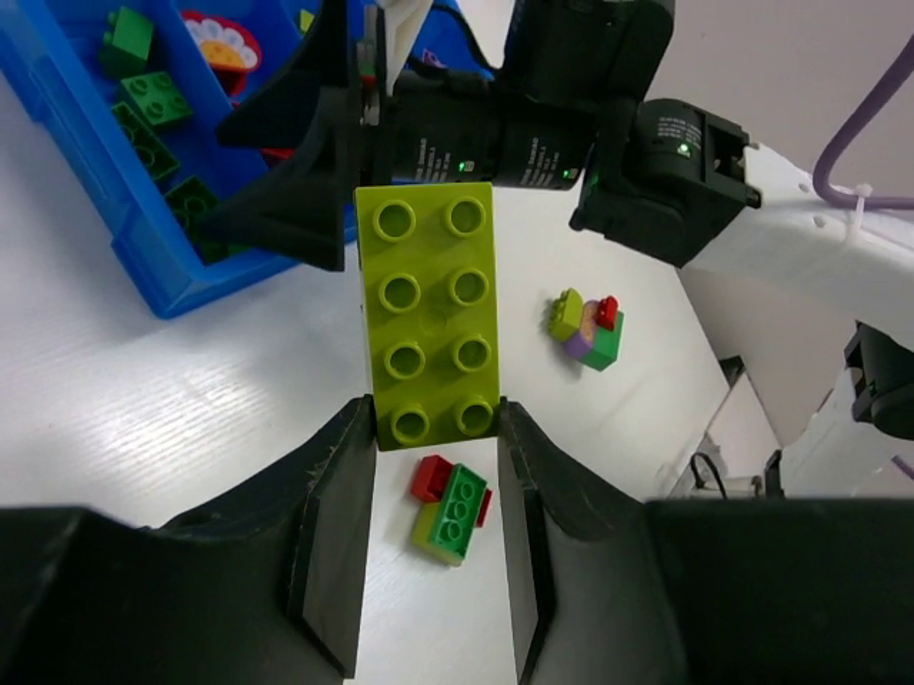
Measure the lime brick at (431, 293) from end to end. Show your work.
True size ≈ 6.2 cm
Endpoints: (422, 185), (444, 441)
Apparent size = √((444 - 422)² + (441 - 185)²) = 257 px
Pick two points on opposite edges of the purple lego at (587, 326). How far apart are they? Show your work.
True size ≈ 5.6 cm
Endpoints: (571, 356), (597, 310)
Apparent size = √((597 - 571)² + (356 - 310)²) = 53 px
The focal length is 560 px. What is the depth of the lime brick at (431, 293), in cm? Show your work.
Distance = focal length · true size / apparent size = 560 · 6.2 / 257 = 13.5 cm
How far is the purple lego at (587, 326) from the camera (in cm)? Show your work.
Distance = focal length · true size / apparent size = 560 · 5.6 / 53 = 59.2 cm
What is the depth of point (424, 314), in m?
0.132
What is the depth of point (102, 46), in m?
0.340
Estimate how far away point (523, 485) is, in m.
0.088
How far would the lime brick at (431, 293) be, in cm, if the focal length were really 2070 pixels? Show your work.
Distance = focal length · true size / apparent size = 2070 · 6.2 / 257 = 49.9 cm
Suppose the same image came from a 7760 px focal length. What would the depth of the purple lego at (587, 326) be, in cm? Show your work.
Distance = focal length · true size / apparent size = 7760 · 5.6 / 53 = 819.9 cm
